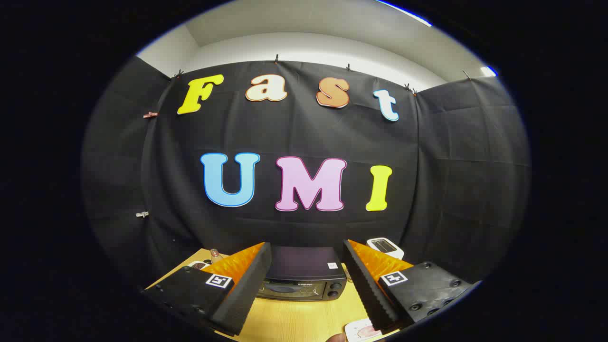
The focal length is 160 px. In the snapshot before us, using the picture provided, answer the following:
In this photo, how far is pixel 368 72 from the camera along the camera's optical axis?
97.1 centimetres

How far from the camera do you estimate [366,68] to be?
0.97 metres

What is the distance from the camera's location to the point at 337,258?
1.604 feet

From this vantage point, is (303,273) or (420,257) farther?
(420,257)

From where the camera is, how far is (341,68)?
880 millimetres

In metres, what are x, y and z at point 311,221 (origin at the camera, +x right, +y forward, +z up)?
(0.018, 0.782, -0.262)

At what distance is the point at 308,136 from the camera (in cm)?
80.3

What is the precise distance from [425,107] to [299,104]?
44.81 inches

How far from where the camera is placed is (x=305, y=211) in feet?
2.56

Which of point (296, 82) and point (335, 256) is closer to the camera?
point (335, 256)

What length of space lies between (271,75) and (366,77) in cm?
73.5

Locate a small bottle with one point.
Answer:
(215,255)

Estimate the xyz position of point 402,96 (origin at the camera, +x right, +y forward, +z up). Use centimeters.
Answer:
(82.0, 99.8, 81.4)

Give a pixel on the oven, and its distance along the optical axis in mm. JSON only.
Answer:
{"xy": [304, 278], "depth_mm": 368}

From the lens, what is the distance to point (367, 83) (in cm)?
92.9

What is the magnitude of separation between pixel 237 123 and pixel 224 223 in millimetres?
620

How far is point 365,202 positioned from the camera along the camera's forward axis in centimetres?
83.7

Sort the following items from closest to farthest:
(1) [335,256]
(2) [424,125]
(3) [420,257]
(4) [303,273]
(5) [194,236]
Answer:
(4) [303,273], (1) [335,256], (5) [194,236], (3) [420,257], (2) [424,125]

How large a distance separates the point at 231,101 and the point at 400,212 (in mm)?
1319

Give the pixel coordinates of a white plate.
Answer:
(357, 331)
